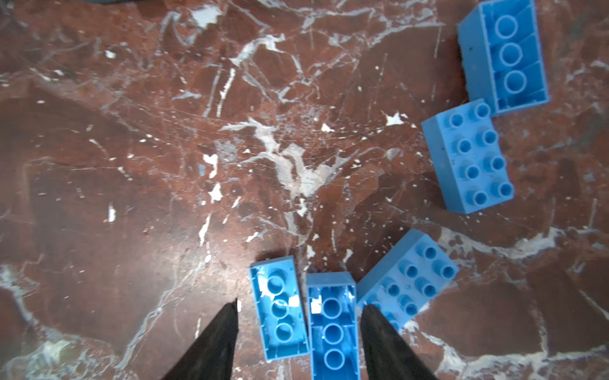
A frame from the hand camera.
Suppose the studded blue brick located at column 500, row 44 gets bumped rightward in the photo. Does that move it toward the centre? Answer: no
Counting pixel columns from the left edge, does the blue neighbour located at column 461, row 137 come after the middle column? Answer: yes
Suppose the image is cut in two down the middle and only the right piece is saved. Is the studded blue brick located at column 500, row 44 in the saved piece? Answer: yes
If this photo were printed and then turned round through a full circle, which side would the blue neighbour be on, right or left? Answer: right
